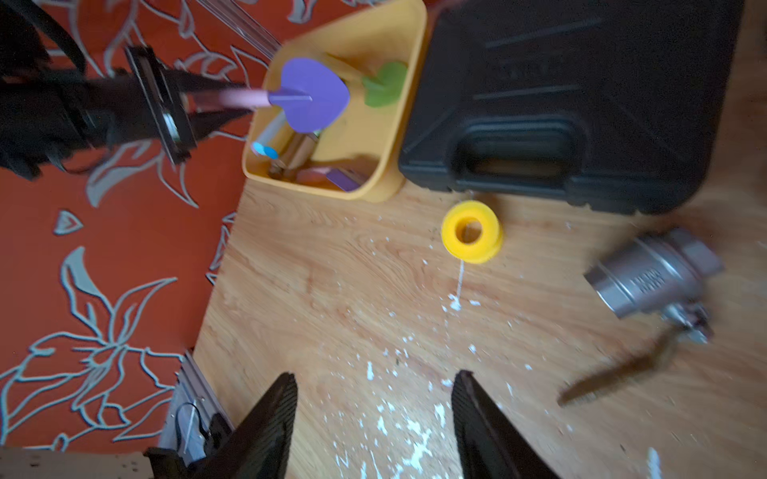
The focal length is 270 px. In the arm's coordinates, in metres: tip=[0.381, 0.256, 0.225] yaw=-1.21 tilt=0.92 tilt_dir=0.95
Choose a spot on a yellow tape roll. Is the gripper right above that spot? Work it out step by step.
Yellow tape roll: pixel (471, 232)
Going straight down, the gripper lands at: (506, 340)
Gap right in the picture ≈ -0.023 m
Gap up in the picture ≈ 0.104 m
Picture right, in the arm's axes = (cos(yaw), sin(yaw)) = (cos(-1.21), sin(-1.21)) = (0.353, -0.936)
Picture up, in the arm's axes = (-sin(yaw), cos(yaw)) = (0.936, 0.353)
Move = gap right × picture right + gap up × picture up = -0.023 × (0.353, -0.936) + 0.104 × (0.936, 0.353) = (0.089, 0.058) m
New position = tip + move = (0.381, 0.256) + (0.089, 0.058) = (0.470, 0.314) m
Length of the move = √(0.089² + 0.058²) = 0.106 m
Lined up (within 0.02 m)? 0.106 ≥ 0.02, so no
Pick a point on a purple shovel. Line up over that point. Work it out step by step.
Purple shovel: pixel (308, 97)
Going straight down, the gripper lands at: (506, 340)
Gap right in the picture ≈ -0.176 m
Gap up in the picture ≈ 0.266 m
Picture right, in the arm's axes = (cos(yaw), sin(yaw)) = (cos(-1.21), sin(-1.21)) = (0.353, -0.936)
Picture up, in the arm's axes = (-sin(yaw), cos(yaw)) = (0.936, 0.353)
Move = gap right × picture right + gap up × picture up = -0.176 × (0.353, -0.936) + 0.266 × (0.936, 0.353) = (0.187, 0.259) m
New position = tip + move = (0.381, 0.256) + (0.187, 0.259) = (0.568, 0.515) m
Length of the move = √(0.187² + 0.259²) = 0.319 m
Already lined up (within 0.02 m)? 0.319 ≥ 0.02, so no
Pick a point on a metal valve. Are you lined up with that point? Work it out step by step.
Metal valve: pixel (656, 282)
Going straight down, the gripper lands at: (506, 340)
Gap right in the picture ≈ 0.105 m
Gap up in the picture ≈ 0.043 m
Picture right, in the arm's axes = (cos(yaw), sin(yaw)) = (cos(-1.21), sin(-1.21)) = (0.353, -0.936)
Picture up, in the arm's axes = (-sin(yaw), cos(yaw)) = (0.936, 0.353)
Move = gap right × picture right + gap up × picture up = 0.105 × (0.353, -0.936) + 0.043 × (0.936, 0.353) = (0.077, -0.083) m
New position = tip + move = (0.381, 0.256) + (0.077, -0.083) = (0.458, 0.173) m
Length of the move = √(0.077² + (-0.083)²) = 0.113 m
Lined up (within 0.02 m)? 0.113 ≥ 0.02, so no
